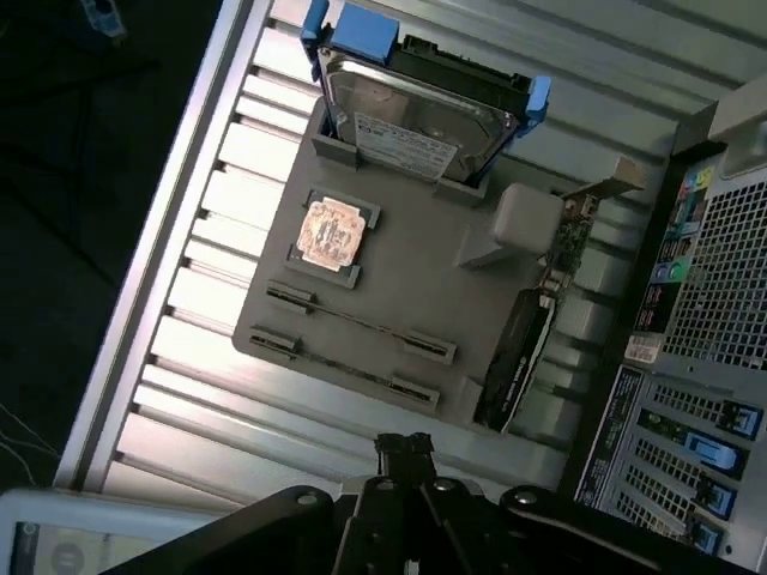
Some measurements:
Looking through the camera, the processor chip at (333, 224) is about 34.4 cm away.
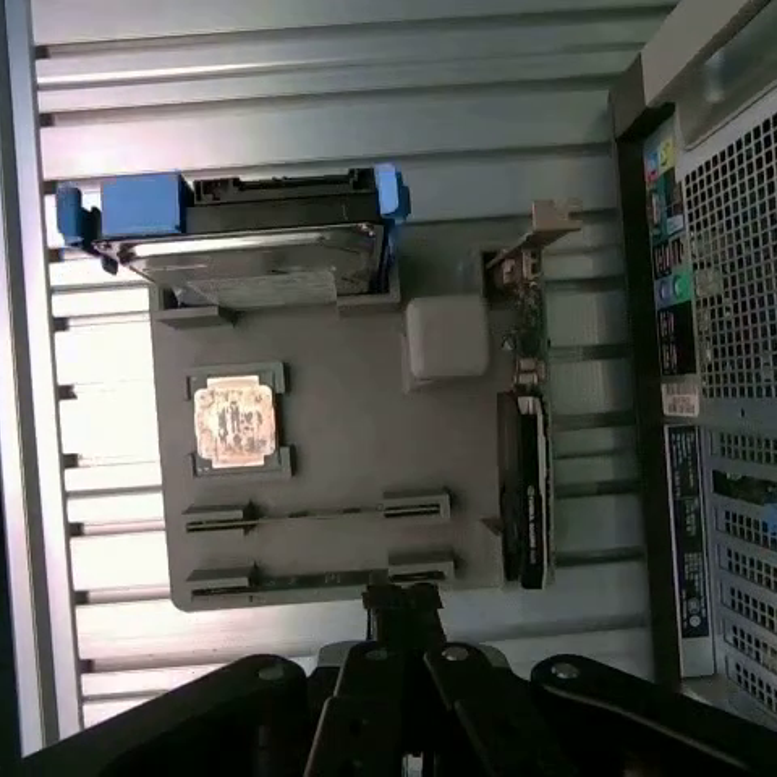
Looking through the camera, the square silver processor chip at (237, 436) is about 34.5 cm away.
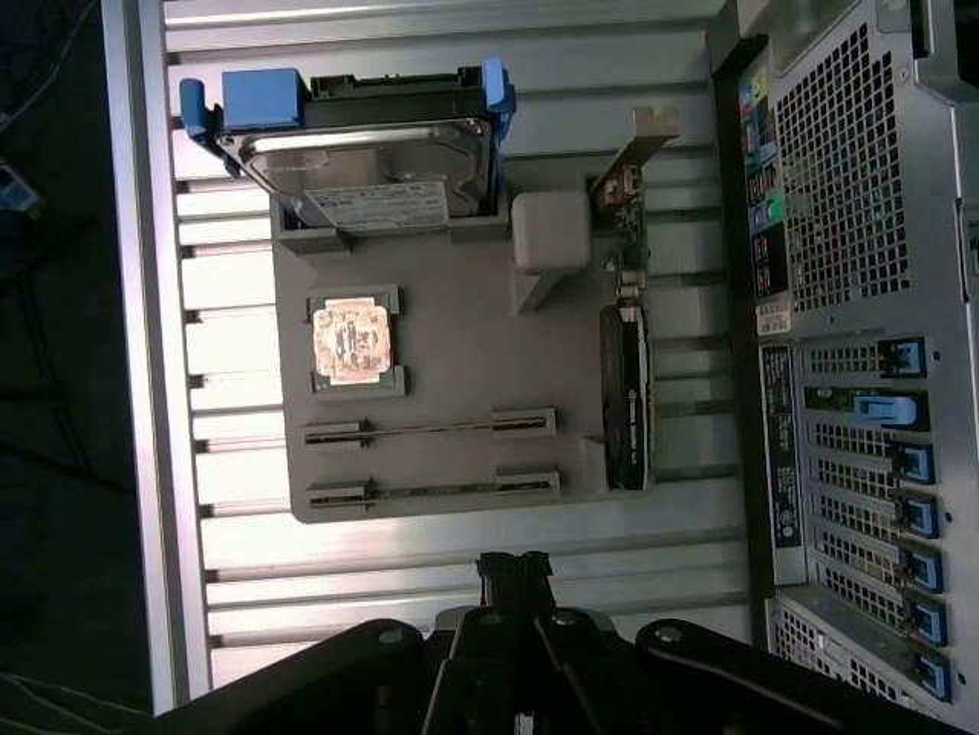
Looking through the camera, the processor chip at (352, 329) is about 34.5 cm away.
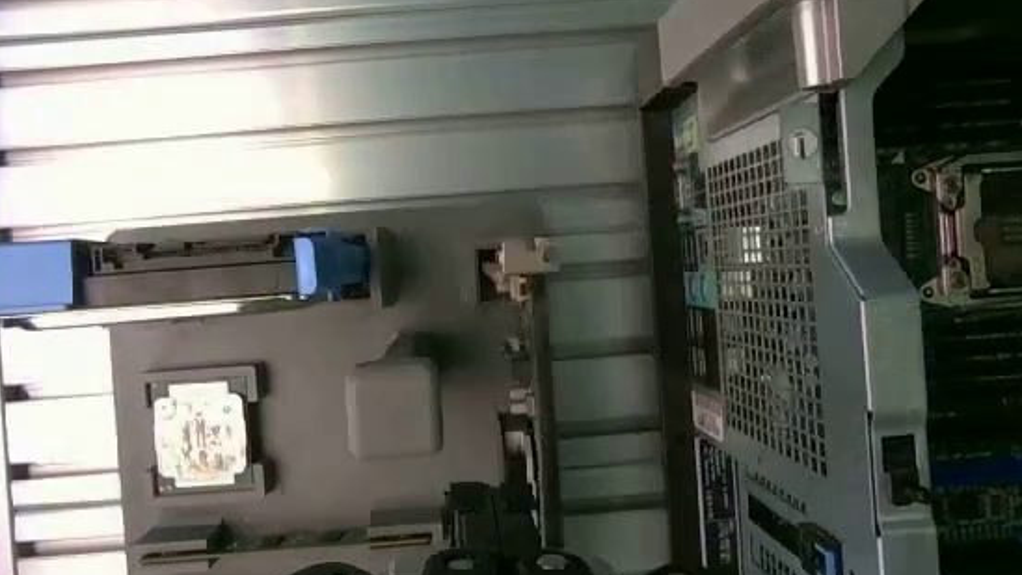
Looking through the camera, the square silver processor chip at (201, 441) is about 34.6 cm away.
